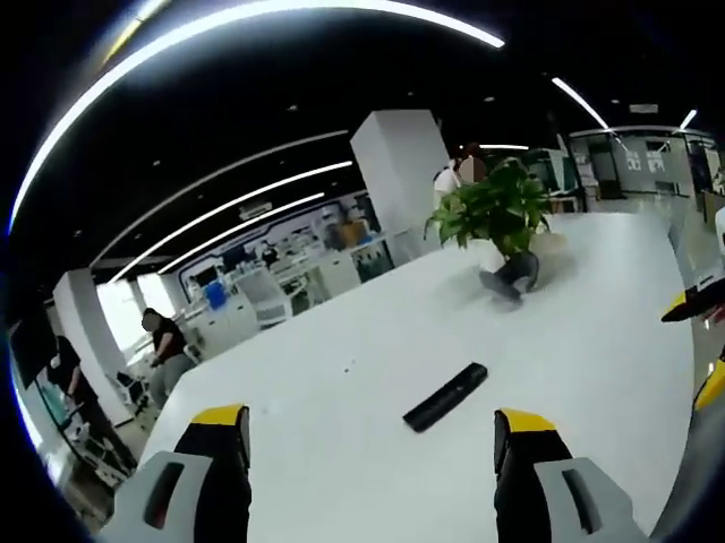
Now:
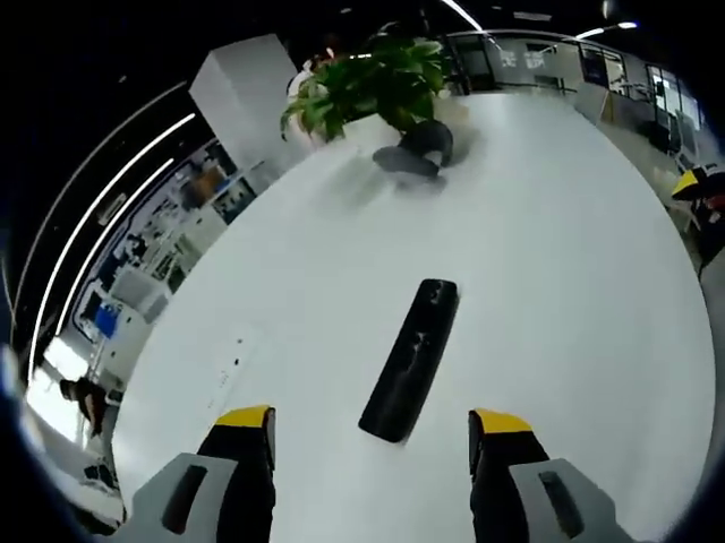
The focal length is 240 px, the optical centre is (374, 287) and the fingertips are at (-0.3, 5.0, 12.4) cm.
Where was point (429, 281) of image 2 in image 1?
[475, 363]
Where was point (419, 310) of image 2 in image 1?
[462, 376]
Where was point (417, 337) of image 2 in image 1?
[456, 388]
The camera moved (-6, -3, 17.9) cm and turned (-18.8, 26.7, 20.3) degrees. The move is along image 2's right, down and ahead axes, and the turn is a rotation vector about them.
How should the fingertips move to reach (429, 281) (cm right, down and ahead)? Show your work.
In image 1: (475, 363)
Lens distortion: too large to triangulate
Estimated depth: about 24.0 cm
Right of the camera: about 5.7 cm
Down from the camera: about -0.7 cm
Offset = (right, down, depth) - fingertips = (5.7, -0.7, 24.0) - (-0.3, 5.0, 12.4) = (6.0, -5.7, 11.6) cm
Between the fingers? no
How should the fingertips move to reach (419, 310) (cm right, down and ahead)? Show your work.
In image 1: (462, 376)
Lens distortion: too large to triangulate
Estimated depth: about 22.4 cm
Right of the camera = (x - centre x) * depth / focal length = (419 - 374) * 22.4 / 240 = 4.2 cm
Down from the camera = (y - centre y) * depth / focal length = (310 - 287) * 22.4 / 240 = 2.1 cm
Offset = (right, down, depth) - fingertips = (4.2, 2.1, 22.4) - (-0.3, 5.0, 12.4) = (4.5, -2.9, 10.0) cm
Between the fingers? no
